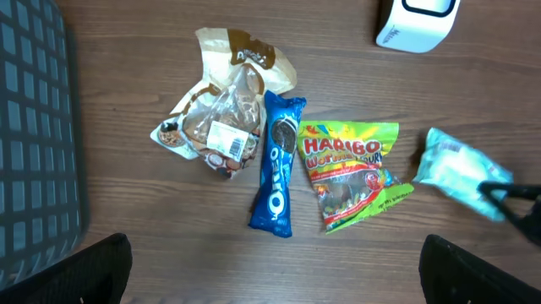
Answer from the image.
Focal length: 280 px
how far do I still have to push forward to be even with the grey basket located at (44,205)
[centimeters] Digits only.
15.2
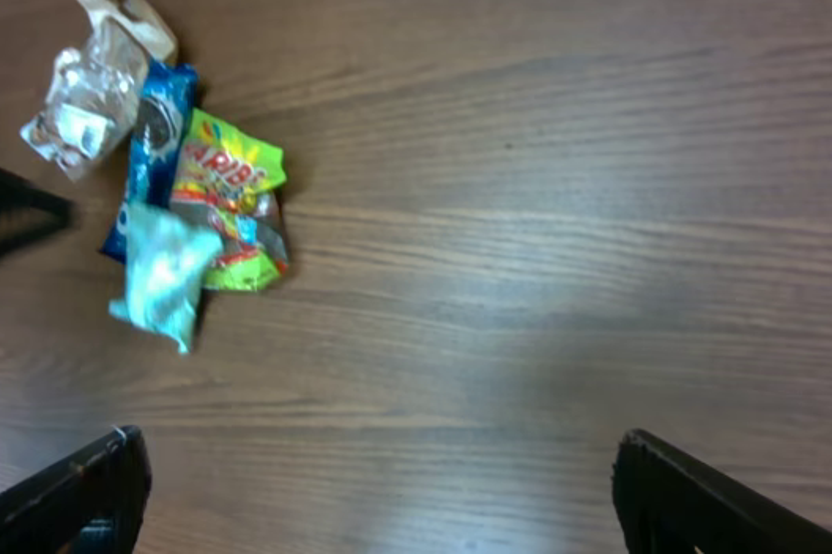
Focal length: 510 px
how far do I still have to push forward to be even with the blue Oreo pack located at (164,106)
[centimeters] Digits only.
39.7
